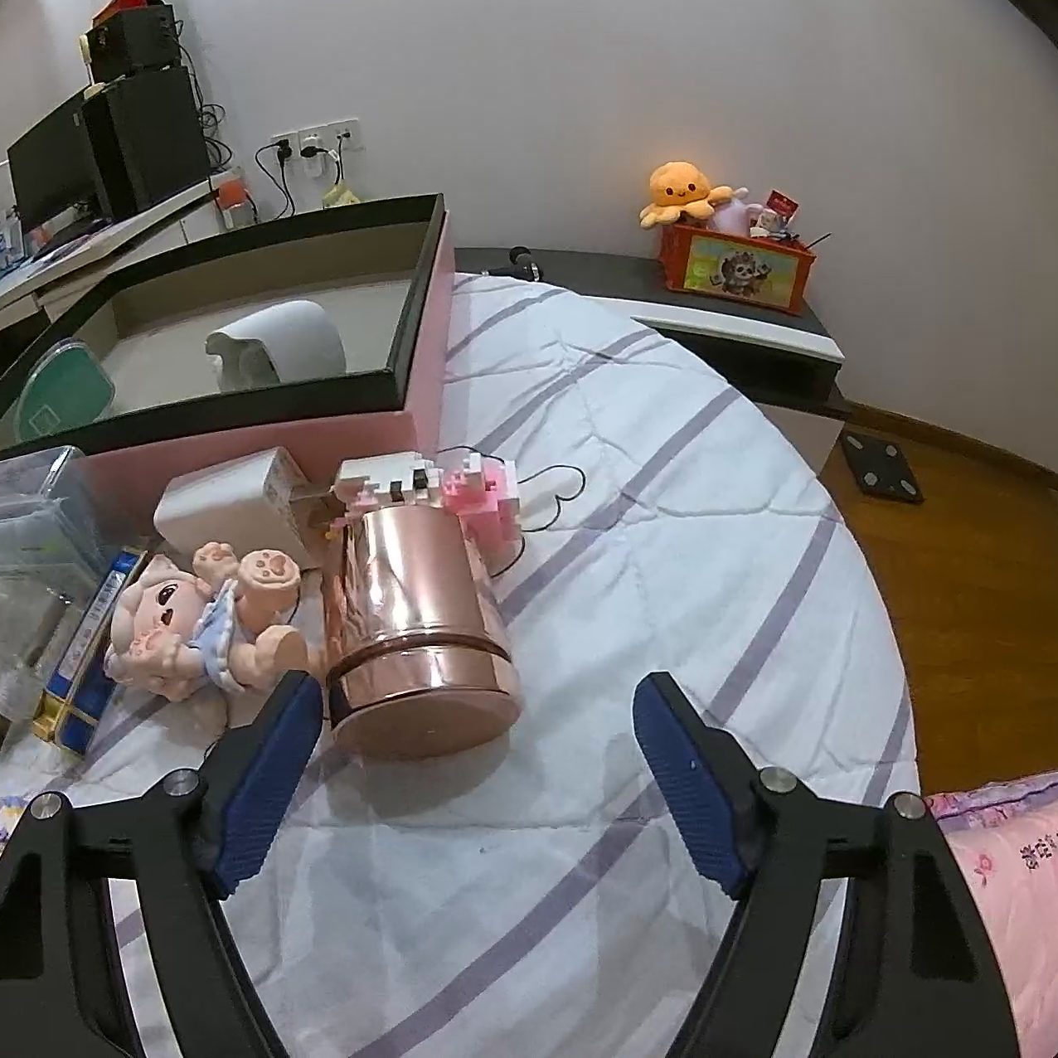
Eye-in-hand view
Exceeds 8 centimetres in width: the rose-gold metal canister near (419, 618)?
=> no
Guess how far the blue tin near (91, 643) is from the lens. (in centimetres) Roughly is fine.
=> 14
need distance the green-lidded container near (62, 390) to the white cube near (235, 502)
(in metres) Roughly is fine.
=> 0.20
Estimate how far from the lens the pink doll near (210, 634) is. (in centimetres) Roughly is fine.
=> 12
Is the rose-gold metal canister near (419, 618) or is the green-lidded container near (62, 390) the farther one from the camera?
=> green-lidded container
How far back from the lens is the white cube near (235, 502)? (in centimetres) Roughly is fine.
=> 14
